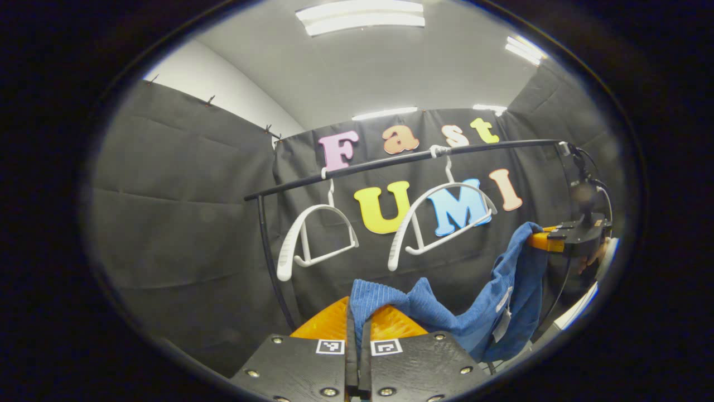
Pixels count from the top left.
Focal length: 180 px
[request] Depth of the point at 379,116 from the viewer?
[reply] ~113.0 cm
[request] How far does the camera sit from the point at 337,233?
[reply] ~98.3 cm
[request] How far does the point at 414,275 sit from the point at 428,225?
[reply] ~31.3 cm
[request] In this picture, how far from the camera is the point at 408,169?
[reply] ~100.6 cm
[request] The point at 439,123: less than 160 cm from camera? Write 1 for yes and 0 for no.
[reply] 1
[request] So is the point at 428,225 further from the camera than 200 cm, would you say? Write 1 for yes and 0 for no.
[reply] 0
